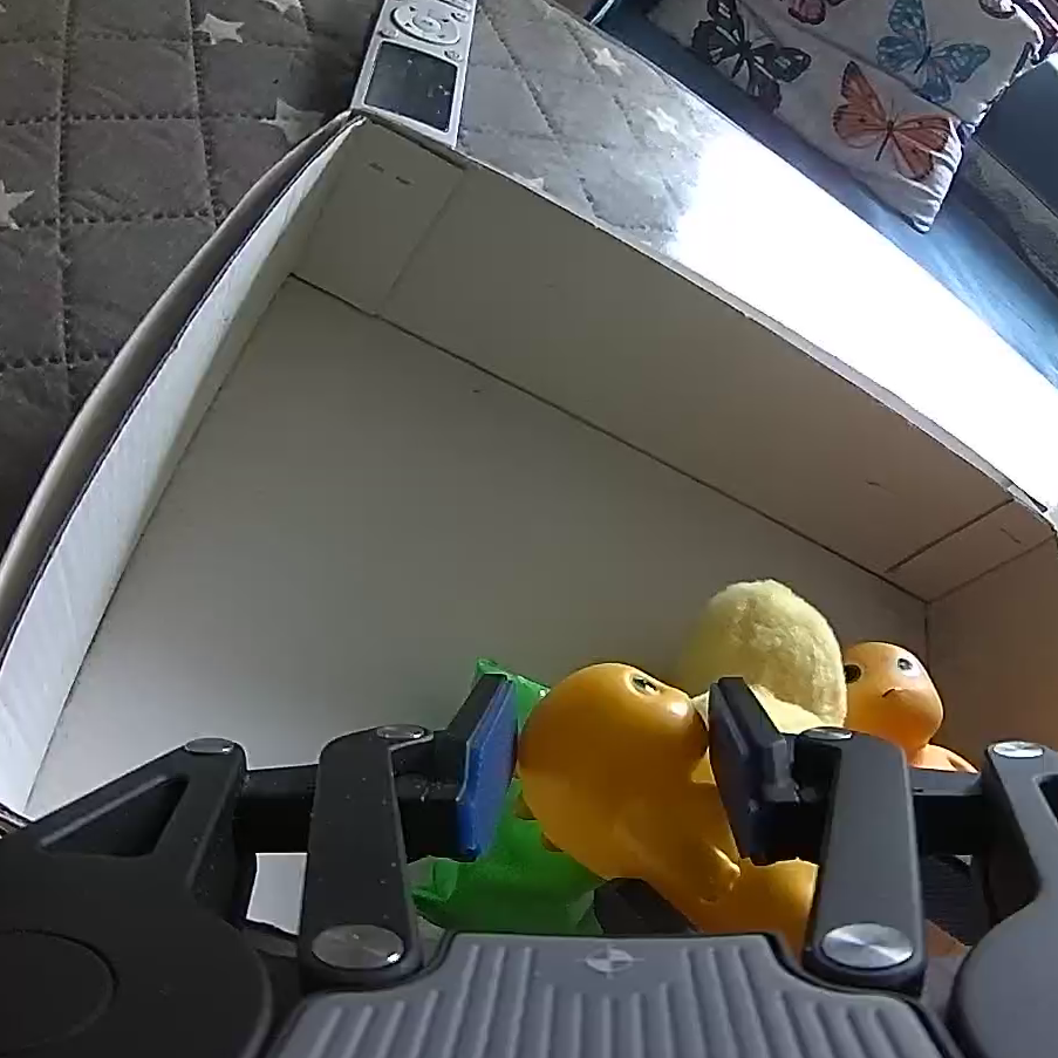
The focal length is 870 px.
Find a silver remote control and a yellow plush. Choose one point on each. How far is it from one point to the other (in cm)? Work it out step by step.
Silver remote control: pixel (421, 50), depth: about 33.6 cm
Yellow plush: pixel (766, 630), depth: about 21.4 cm
Gap across the image: about 25.5 cm
Depth gap = 33.6 - 21.4 = 12.2 cm
Total distance = sqrt(gap across the image^2 + depth gap^2) = sqrt(25.5^2 + 12.2^2) = 28.3 cm
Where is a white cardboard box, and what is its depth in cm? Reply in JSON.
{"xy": [163, 390], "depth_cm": 15.0}
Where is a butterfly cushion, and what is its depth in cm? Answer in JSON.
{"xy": [854, 27], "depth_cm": 130.0}
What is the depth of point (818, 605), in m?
0.302
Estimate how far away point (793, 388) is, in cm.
26.2
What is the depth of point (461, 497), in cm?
24.6
